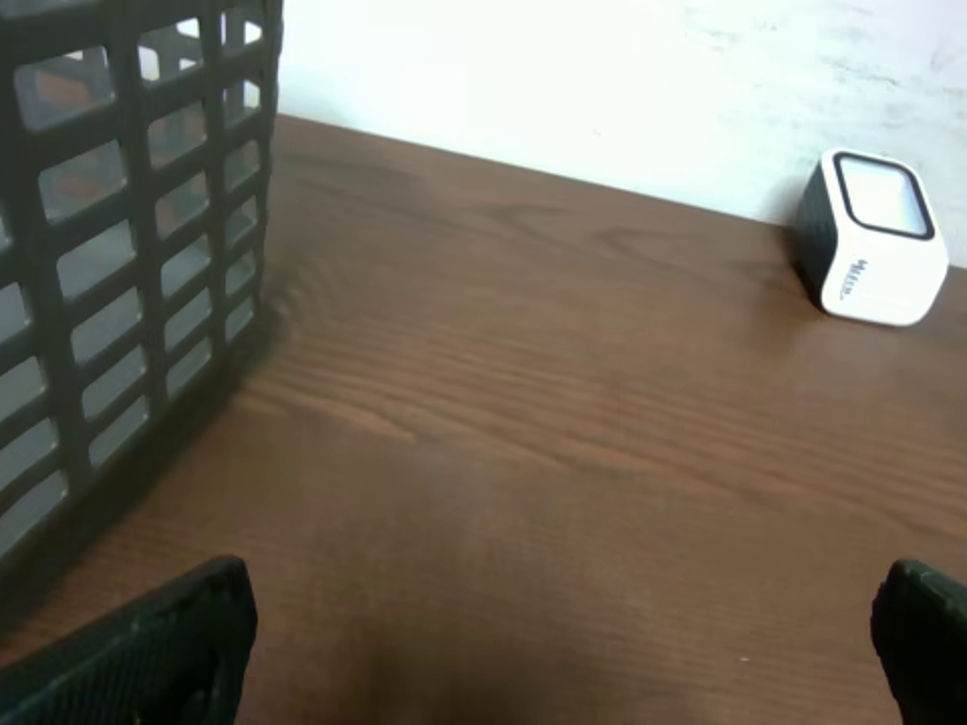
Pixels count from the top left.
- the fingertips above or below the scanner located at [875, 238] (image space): below
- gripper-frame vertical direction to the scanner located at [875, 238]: down
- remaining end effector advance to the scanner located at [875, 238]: 37.2 cm
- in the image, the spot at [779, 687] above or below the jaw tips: below
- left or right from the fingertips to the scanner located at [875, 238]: right
